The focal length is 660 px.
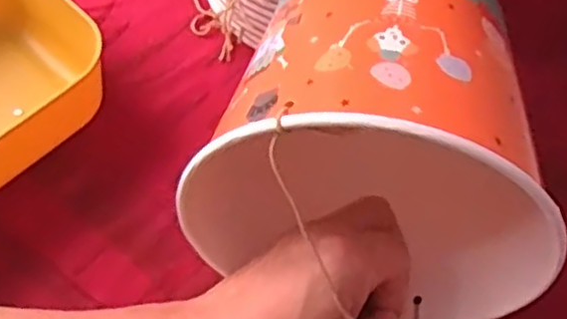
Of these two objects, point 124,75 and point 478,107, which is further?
point 124,75

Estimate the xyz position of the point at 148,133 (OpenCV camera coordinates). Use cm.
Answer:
(-8.5, -1.7, 41.6)

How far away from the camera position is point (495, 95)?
0.892 feet

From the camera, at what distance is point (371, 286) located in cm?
29.7

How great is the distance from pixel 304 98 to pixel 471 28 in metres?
0.092

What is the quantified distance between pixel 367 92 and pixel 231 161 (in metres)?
0.091

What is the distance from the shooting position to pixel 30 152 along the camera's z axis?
377 mm

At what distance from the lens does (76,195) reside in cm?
39.5

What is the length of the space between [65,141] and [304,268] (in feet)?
0.631

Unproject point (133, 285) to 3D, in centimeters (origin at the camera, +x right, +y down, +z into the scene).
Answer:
(-8.3, 6.9, 36.9)

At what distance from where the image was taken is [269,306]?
0.288 meters

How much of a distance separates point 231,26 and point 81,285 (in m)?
0.186

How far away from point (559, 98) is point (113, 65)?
0.969 ft

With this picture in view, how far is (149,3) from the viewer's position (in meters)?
0.473

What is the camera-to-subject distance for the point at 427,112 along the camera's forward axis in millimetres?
245

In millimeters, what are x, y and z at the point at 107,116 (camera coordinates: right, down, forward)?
(-112, -28, 421)

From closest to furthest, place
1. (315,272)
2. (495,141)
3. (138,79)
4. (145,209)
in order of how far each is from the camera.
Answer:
(495,141) → (315,272) → (145,209) → (138,79)

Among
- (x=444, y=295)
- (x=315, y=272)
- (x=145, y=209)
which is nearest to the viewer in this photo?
(x=315, y=272)

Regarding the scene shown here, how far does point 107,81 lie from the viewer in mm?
433

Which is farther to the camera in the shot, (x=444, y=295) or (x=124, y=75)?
(x=124, y=75)

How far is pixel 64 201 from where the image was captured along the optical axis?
15.41 inches

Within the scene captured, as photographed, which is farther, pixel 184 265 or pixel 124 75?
pixel 124 75

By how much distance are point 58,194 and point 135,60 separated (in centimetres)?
10.9
